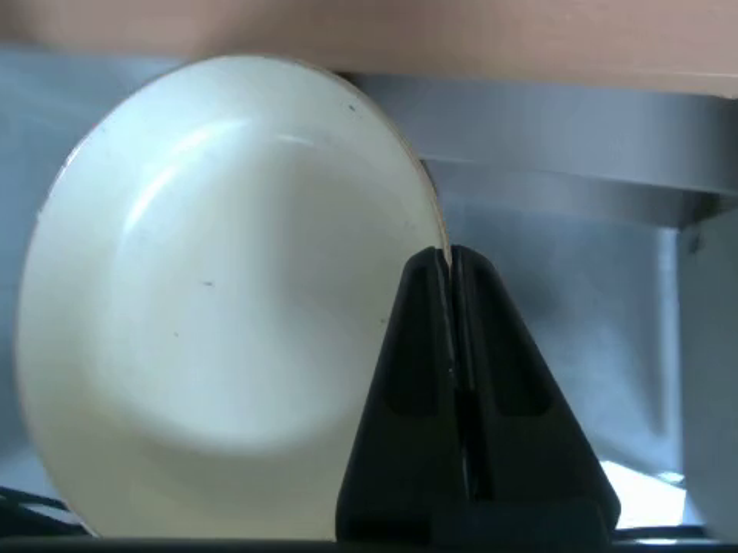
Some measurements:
Prompt: Is pixel (697, 120) or is pixel (254, 162) the farther one from the camera?
Response: For pixel (697, 120) versus pixel (254, 162), the deeper object is pixel (697, 120).

Prompt: Could you tell me how far apart pixel (143, 380) and pixel (315, 175) really are?
Response: Taking depth into account, pixel (143, 380) and pixel (315, 175) are 108mm apart.

Prompt: From where the camera sits, does pixel (143, 380) lie nearer than pixel (418, 119)? Return a boolean.
Response: True

Prompt: distance from camera to pixel (315, 175)?
Response: The picture puts pixel (315, 175) at a depth of 187mm.

